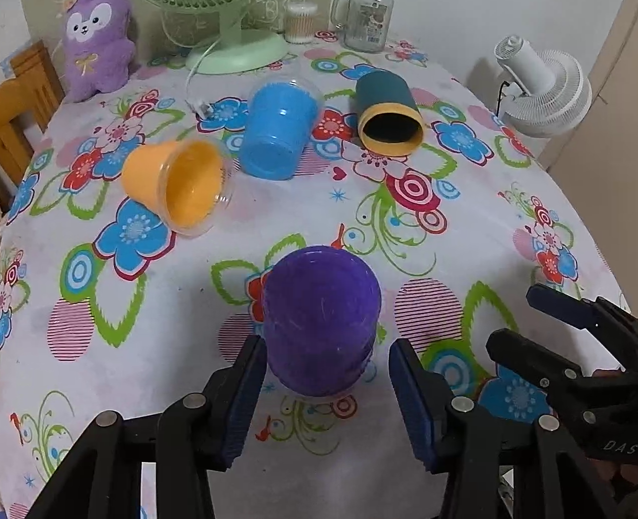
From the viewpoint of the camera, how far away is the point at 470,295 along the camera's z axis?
22.6cm

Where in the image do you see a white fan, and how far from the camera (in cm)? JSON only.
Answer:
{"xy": [544, 89], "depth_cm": 52.0}

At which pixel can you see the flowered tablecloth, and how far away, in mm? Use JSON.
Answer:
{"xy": [172, 324], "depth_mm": 200}

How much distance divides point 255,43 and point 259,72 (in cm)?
7.7

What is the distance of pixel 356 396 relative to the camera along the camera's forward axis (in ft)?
0.606

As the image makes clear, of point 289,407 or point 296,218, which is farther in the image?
point 296,218

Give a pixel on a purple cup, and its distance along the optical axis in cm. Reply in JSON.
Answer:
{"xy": [322, 319], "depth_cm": 12.5}

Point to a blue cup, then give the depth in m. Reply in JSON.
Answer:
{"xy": [278, 134], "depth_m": 0.233}

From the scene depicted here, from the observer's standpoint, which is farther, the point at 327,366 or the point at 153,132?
the point at 153,132

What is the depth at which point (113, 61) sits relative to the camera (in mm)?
333

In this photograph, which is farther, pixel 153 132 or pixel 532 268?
pixel 153 132

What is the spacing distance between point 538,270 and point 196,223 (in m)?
0.317

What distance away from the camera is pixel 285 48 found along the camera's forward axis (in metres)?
0.421

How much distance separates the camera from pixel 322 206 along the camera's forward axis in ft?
0.852

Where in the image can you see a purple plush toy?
(97, 36)

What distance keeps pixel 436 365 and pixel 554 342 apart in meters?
0.126

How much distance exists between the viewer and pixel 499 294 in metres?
0.228

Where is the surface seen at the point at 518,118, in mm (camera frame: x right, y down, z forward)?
(507, -363, 605)

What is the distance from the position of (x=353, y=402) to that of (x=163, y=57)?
617 mm

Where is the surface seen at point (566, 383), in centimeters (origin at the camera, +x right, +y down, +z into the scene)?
(11.0, 5.5, 9.5)

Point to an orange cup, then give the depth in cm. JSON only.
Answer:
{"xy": [177, 186], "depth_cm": 24.3}

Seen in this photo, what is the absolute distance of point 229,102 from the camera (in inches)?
13.39

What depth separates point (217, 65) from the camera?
378 millimetres
